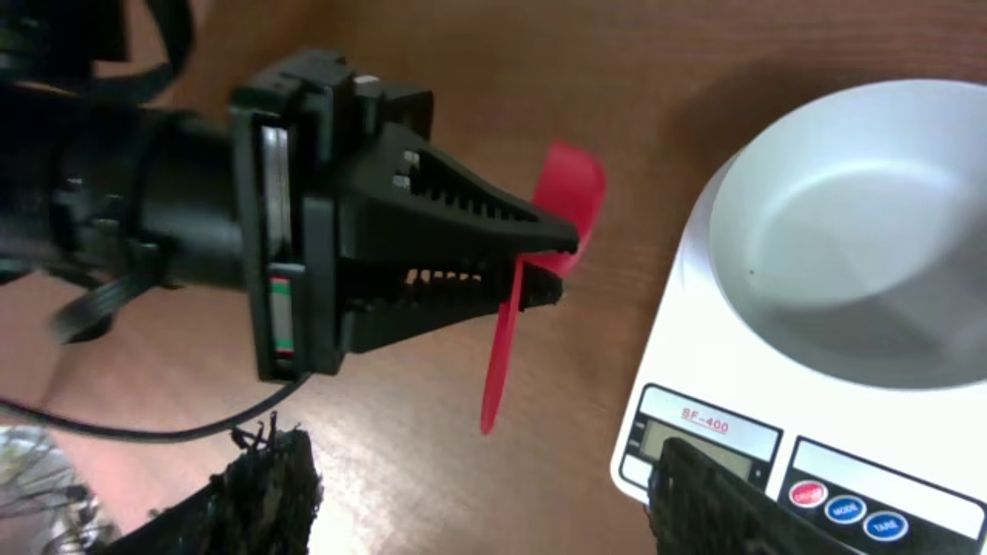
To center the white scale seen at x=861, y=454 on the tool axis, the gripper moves 0.16 m right and 0.09 m down.
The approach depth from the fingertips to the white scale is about 0.10 m.
